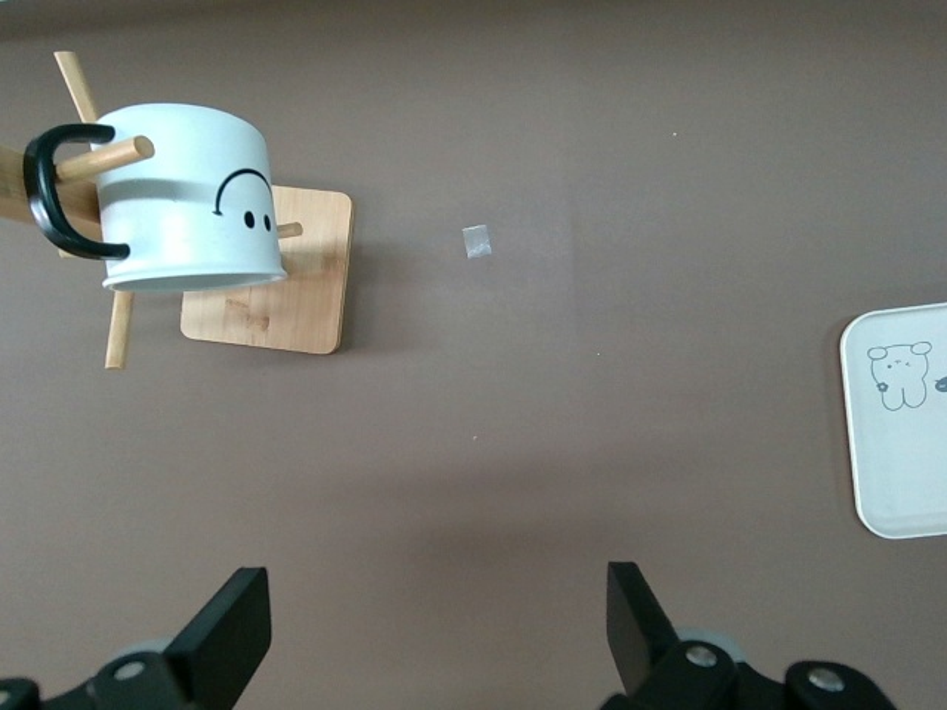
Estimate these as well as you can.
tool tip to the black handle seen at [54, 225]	22.8 centimeters
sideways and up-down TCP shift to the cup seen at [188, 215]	Left 13.0 centimeters and up 12.3 centimeters
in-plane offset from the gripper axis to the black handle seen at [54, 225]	Left 17.5 centimeters and up 11.4 centimeters
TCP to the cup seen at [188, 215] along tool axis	12.3 centimeters
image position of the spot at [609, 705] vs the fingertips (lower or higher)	Lower
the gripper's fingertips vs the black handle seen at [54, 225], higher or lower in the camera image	Lower
